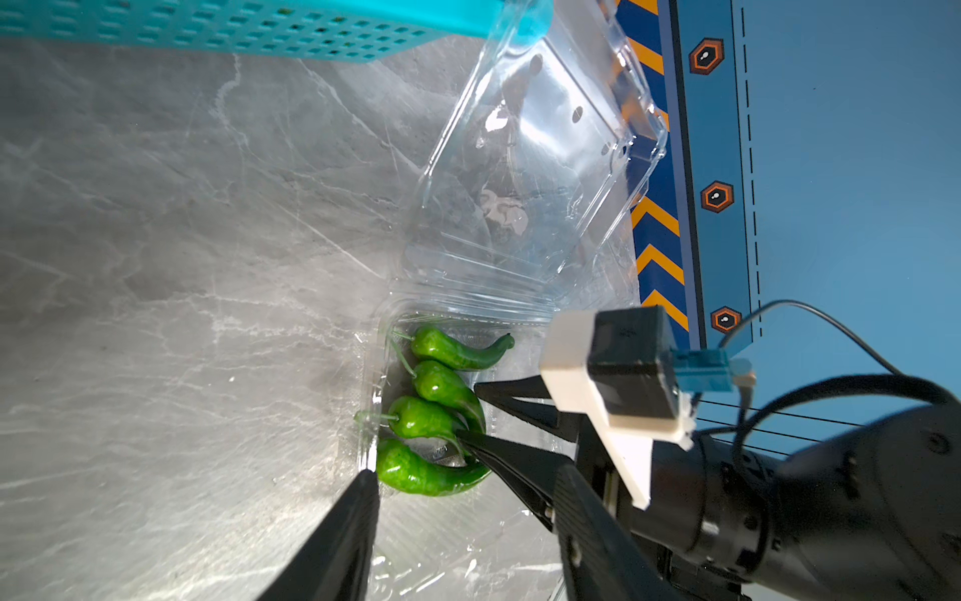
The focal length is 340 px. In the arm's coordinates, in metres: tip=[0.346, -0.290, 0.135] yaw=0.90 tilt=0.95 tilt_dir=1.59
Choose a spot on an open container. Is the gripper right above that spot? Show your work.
Open container: pixel (377, 402)
Where the gripper would land: (305, 411)
Error right in the picture ≈ 0.042 m
Error up in the picture ≈ -0.003 m
Picture right, in the arm's axes = (cos(yaw), sin(yaw)) = (cos(0.90), sin(0.90)) = (0.622, 0.783)
Picture up, in the arm's axes = (-sin(yaw), cos(yaw)) = (-0.783, 0.622)
Move = error right * picture right + error up * picture up = 0.042 * (0.622, 0.783) + (-0.003) * (-0.783, 0.622) = (0.028, 0.031) m
Goal = tip + move = (0.346, -0.290) + (0.028, 0.031) = (0.374, -0.259) m
Distance to move = sqrt(0.028^2 + 0.031^2) = 0.042 m
Lined up (within 0.02 m)? 0.042 >= 0.02, so no
